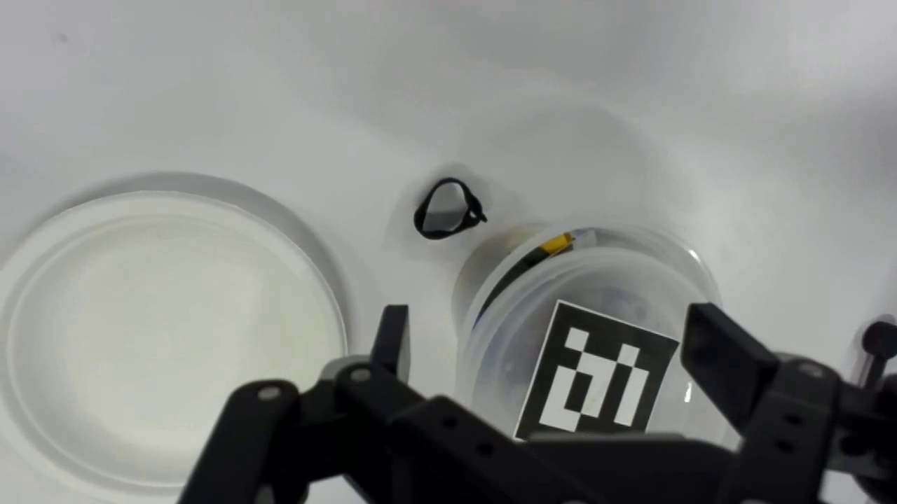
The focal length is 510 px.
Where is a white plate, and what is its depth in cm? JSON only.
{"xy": [169, 305], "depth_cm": 22.9}
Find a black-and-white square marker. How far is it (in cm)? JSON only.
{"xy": [603, 365], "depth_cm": 20.5}
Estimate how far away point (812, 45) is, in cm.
28.1
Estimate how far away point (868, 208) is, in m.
0.315
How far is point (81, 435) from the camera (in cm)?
23.2
